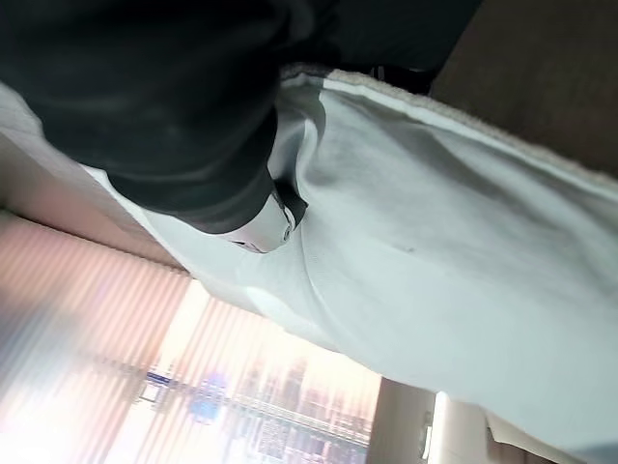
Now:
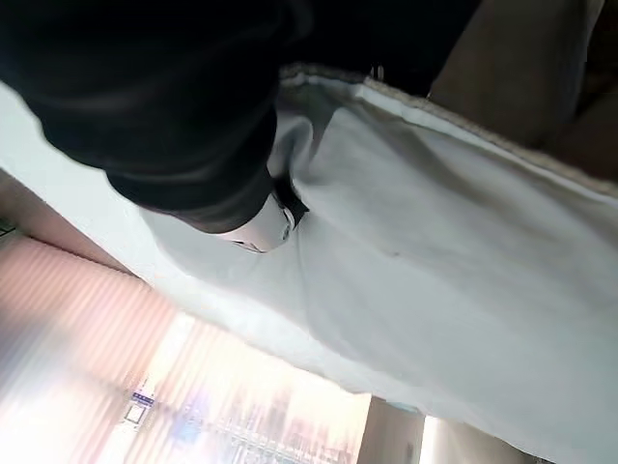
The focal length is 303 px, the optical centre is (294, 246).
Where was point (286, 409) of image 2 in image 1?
[301, 380]
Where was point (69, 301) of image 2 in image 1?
[70, 283]
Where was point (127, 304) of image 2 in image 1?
[133, 285]
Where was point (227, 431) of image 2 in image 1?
[245, 404]
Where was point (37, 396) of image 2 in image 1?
[48, 381]
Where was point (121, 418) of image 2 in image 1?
[136, 397]
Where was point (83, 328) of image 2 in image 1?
[89, 310]
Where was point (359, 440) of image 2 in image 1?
[373, 405]
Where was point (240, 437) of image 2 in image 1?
[258, 409]
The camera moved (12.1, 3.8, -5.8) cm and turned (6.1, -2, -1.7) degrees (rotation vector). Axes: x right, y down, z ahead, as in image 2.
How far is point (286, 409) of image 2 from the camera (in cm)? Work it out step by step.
Match in image 1: (301, 380)
Lens distortion: small
Corrected for the turn = (301, 380) rotated by (-6.1, 2, 1.7) degrees = (308, 421)
Shift in x = 308 - 286 = 22 px
Pixels from centre = 308 - 294 = 14 px
Depth = (focal length * move right - pixels from centre * move ahead) / shift = (303 * 12.1 - 14 * (-5.8)) / 22 = (3666.3 - (-81.2)) / 22 = 3747.5 / 22 = 170.3 cm
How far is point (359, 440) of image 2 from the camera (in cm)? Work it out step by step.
Match in image 1: (373, 405)
Lens distortion: small
Corrected for the turn = (373, 405) rotated by (-6.1, 2, 1.7) degrees = (384, 453)
Shift in x = 384 - 359 = 25 px
Pixels from centre = 384 - 294 = 90 px
Depth = (focal length * move right - pixels from centre * move ahead) / shift = (303 * 12.1 - 90 * (-5.8)) / 25 = (3666.3 - (-522)) / 25 = 4188.3 / 25 = 167.5 cm
